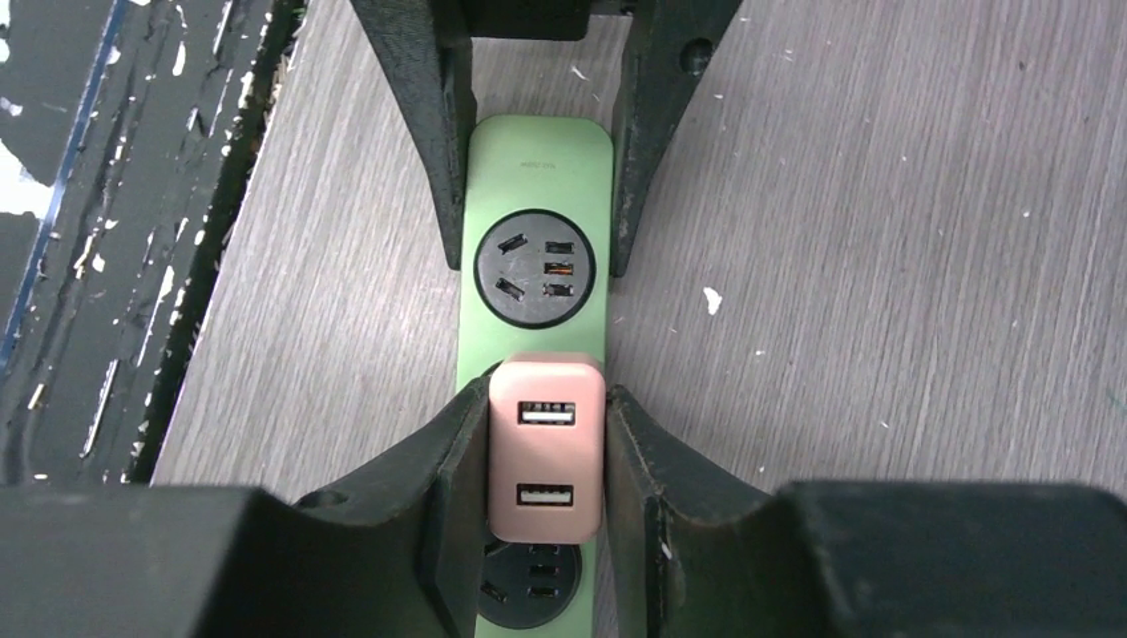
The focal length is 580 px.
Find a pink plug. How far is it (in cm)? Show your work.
Position in the image: (544, 444)
Endpoints: (545, 542), (548, 352)
Size in the image = √((548 - 545)² + (542 - 352)²) = 190 px
Physical size ≈ 4.2 cm
Distance = focal length · physical size / size in the image = 580 · 4.2 / 190 = 12.8 cm
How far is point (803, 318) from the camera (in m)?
0.224
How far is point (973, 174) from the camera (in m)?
0.228
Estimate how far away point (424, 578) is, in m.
0.077
